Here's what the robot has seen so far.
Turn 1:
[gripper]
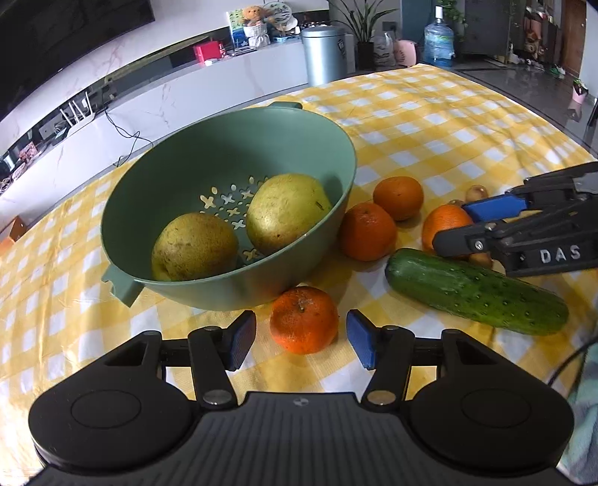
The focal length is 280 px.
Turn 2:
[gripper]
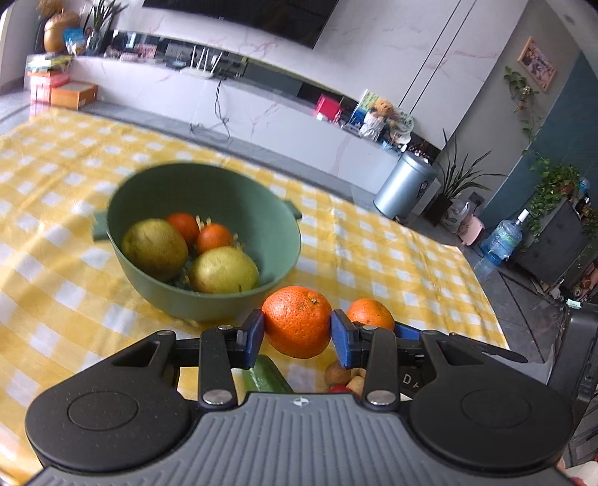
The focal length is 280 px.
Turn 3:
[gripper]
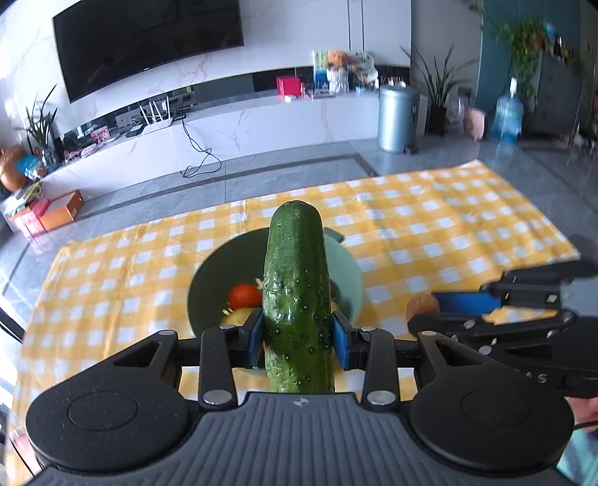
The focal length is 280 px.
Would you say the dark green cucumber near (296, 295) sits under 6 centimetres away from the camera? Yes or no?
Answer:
No
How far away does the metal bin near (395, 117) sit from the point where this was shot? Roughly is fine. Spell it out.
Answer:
One hundred forty-three centimetres
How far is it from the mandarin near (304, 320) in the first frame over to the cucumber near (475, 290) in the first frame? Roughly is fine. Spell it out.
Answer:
Eleven centimetres
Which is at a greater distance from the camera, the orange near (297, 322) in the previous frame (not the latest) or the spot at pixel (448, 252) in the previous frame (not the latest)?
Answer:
The spot at pixel (448, 252) in the previous frame (not the latest)
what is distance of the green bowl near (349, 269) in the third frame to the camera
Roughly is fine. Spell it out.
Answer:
Thirty-two centimetres
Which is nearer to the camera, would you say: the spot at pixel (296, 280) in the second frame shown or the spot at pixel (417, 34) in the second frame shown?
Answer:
The spot at pixel (296, 280) in the second frame shown
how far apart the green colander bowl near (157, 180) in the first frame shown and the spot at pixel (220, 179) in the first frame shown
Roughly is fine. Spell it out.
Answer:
Seven centimetres
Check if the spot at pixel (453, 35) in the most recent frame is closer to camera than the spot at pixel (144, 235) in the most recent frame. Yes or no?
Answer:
No
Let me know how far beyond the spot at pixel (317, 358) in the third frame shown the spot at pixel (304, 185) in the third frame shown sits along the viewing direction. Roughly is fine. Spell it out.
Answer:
One hundred twenty-five centimetres
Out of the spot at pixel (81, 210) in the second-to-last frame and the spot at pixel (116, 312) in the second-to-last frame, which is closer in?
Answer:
The spot at pixel (116, 312) in the second-to-last frame
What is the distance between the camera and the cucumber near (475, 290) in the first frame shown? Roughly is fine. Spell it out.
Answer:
Fifteen centimetres
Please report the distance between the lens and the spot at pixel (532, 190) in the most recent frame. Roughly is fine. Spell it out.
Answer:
One hundred twenty-eight centimetres
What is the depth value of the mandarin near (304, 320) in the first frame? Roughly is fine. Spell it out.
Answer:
Sixteen centimetres
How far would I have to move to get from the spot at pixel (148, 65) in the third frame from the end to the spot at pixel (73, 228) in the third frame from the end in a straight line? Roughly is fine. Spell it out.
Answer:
One hundred fifty-eight centimetres
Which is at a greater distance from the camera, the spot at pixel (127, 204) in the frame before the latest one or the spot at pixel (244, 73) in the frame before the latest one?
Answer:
The spot at pixel (244, 73) in the frame before the latest one
